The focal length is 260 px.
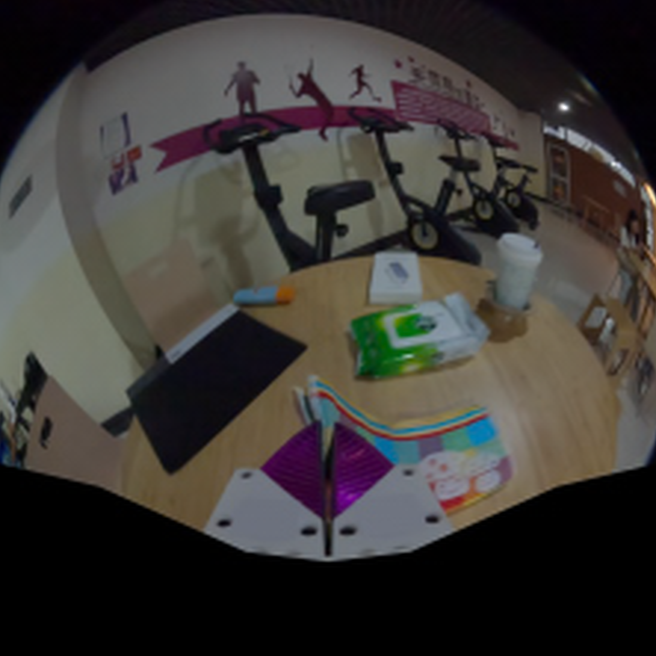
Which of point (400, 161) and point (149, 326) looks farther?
point (400, 161)

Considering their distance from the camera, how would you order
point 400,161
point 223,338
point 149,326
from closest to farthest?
point 223,338 < point 149,326 < point 400,161

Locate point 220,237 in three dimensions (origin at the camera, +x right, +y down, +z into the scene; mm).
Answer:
(-777, -649, 1672)

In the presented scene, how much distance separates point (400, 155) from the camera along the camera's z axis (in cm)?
211.9

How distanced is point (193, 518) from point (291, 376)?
0.27 m

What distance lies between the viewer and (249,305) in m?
0.59

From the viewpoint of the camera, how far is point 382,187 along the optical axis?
2.22 meters

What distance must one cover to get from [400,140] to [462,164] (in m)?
1.10

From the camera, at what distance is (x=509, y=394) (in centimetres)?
30.2

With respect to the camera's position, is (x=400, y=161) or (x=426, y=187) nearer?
(x=400, y=161)

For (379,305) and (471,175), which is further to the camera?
(471,175)

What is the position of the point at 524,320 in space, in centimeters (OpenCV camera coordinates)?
(39.4, -1.4, 40.6)

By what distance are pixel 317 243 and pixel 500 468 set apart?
112.7cm

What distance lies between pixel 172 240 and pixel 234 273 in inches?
22.33

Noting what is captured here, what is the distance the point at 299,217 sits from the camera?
76.98 inches

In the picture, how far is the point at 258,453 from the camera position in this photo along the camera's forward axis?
0.31 m

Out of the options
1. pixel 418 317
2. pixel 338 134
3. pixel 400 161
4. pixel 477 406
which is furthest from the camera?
pixel 400 161

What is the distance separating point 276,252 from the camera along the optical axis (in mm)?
2001

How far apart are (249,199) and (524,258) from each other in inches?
70.42

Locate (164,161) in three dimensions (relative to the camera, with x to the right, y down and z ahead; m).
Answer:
(-1.055, -1.071, 1.125)

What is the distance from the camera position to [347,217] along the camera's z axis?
220.4cm

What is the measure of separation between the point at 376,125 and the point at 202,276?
161.5 centimetres

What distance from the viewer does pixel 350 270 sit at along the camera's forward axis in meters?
0.64
